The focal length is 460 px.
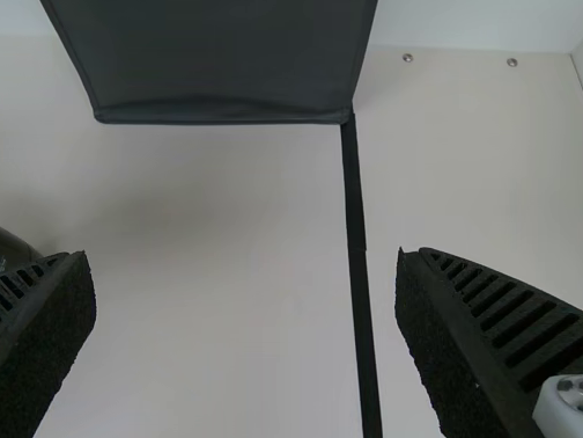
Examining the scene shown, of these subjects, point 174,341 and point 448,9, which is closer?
point 174,341

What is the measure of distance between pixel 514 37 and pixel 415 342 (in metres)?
0.621

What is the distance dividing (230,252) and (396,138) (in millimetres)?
238

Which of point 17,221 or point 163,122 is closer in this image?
point 17,221

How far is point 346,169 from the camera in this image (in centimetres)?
51.5

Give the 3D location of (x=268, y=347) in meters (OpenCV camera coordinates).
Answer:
(-0.021, 0.119, 0.419)

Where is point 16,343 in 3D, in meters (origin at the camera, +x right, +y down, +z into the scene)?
(-0.048, 0.022, 0.077)

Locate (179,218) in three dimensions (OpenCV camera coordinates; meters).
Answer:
(-0.117, 0.000, 0.473)

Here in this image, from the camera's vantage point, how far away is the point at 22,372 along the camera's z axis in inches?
3.09

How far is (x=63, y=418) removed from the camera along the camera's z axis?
37.8 centimetres

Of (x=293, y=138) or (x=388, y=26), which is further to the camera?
(x=388, y=26)

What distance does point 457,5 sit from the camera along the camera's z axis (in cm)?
55.7

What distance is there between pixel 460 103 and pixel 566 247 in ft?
0.684

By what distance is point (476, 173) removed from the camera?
1.725 ft

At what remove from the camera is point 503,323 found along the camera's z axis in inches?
3.27

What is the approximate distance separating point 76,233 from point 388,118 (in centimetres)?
37.3

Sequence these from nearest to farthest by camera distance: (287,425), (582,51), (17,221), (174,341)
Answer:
(287,425) < (174,341) < (17,221) < (582,51)

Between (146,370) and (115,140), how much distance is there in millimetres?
259

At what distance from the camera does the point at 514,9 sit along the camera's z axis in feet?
1.849

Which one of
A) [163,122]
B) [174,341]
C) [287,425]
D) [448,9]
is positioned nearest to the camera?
[287,425]

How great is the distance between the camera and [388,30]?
587 millimetres

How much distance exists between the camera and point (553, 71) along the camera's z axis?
23.94 inches

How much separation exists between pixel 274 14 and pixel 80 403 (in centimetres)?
37.8
